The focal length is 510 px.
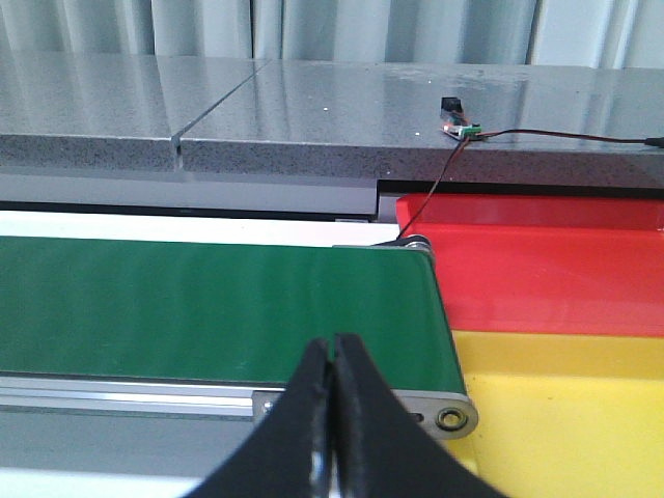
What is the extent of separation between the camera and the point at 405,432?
0.076 meters

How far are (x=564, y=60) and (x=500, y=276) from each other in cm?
80.9

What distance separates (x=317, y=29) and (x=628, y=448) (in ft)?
3.432

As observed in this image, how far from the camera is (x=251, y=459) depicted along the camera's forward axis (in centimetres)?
7.0

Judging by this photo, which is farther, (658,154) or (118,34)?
(118,34)

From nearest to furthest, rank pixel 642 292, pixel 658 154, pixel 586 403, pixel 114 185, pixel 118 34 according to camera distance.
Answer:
pixel 586 403 → pixel 642 292 → pixel 658 154 → pixel 114 185 → pixel 118 34

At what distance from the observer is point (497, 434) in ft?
1.067

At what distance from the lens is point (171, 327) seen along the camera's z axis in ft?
1.003

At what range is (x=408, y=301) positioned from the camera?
33.1 cm

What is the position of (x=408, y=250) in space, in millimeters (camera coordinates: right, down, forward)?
(61, 10, 389)

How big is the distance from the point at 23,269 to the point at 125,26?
38.16 inches

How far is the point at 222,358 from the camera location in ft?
0.923

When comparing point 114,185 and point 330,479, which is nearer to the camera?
point 330,479

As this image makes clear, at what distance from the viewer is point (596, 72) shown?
1.013 metres

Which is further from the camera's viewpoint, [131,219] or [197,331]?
[131,219]

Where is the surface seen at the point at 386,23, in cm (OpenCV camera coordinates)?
(12.6, -46.8, 112.7)

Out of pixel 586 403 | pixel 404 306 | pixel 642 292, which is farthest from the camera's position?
pixel 642 292

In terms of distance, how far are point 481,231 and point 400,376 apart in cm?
34.7

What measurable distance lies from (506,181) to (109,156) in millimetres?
438

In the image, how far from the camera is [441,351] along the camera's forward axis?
0.289 metres

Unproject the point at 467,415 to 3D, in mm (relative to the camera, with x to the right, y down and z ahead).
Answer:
(70, 90, 260)

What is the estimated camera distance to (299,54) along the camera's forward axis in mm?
1155

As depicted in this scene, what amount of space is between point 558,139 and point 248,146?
34.4cm
